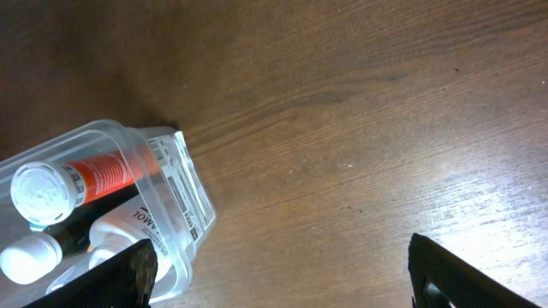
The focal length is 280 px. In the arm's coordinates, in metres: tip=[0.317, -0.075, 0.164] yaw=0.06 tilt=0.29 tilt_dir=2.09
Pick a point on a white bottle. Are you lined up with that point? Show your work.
White bottle: at (126, 226)
Spot straight below the gripper: (296, 159)
Gap right in the picture ~ -0.114 m
Gap up in the picture ~ -0.033 m
Picture right, in the arm's axes = (cos(yaw), sin(yaw)) = (cos(0.06), sin(0.06)) = (0.998, 0.060)
Picture up, in the arm's axes = (-sin(yaw), cos(yaw)) = (-0.060, 0.998)
Move = gap right * picture right + gap up * picture up = -0.114 * (0.998, 0.060) + (-0.033) * (-0.060, 0.998) = (-0.112, -0.040) m
Goal = tip + move = (0.317, -0.075) + (-0.112, -0.040) = (0.205, -0.115) m
Length of the move = sqrt((-0.112)**2 + (-0.040)**2) = 0.119 m
Lined up (within 0.02 m)? 0.119 >= 0.02, so no
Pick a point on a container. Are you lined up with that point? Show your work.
Container: at (172, 192)
Spot straight below the gripper: (296, 159)
Gap right in the picture ~ -0.090 m
Gap up in the picture ~ -0.014 m
Picture right, in the arm's axes = (cos(yaw), sin(yaw)) = (cos(0.06), sin(0.06)) = (0.998, 0.060)
Picture up, in the arm's axes = (-sin(yaw), cos(yaw)) = (-0.060, 0.998)
Move = gap right * picture right + gap up * picture up = -0.090 * (0.998, 0.060) + (-0.014) * (-0.060, 0.998) = (-0.089, -0.019) m
Goal = tip + move = (0.317, -0.075) + (-0.089, -0.019) = (0.228, -0.094) m
Length of the move = sqrt((-0.089)**2 + (-0.019)**2) = 0.091 m
Lined up (within 0.02 m)? 0.091 >= 0.02, so no
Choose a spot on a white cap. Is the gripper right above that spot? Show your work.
White cap: at (31, 257)
Spot straight below the gripper: (296, 159)
Gap right in the picture ~ -0.172 m
Gap up in the picture ~ -0.051 m
Picture right, in the arm's axes = (cos(yaw), sin(yaw)) = (cos(0.06), sin(0.06)) = (0.998, 0.060)
Picture up, in the arm's axes = (-sin(yaw), cos(yaw)) = (-0.060, 0.998)
Move = gap right * picture right + gap up * picture up = -0.172 * (0.998, 0.060) + (-0.051) * (-0.060, 0.998) = (-0.169, -0.061) m
Goal = tip + move = (0.317, -0.075) + (-0.169, -0.061) = (0.148, -0.136) m
Length of the move = sqrt((-0.169)**2 + (-0.061)**2) = 0.180 m
Lined up (within 0.02 m)? 0.180 >= 0.02, so no
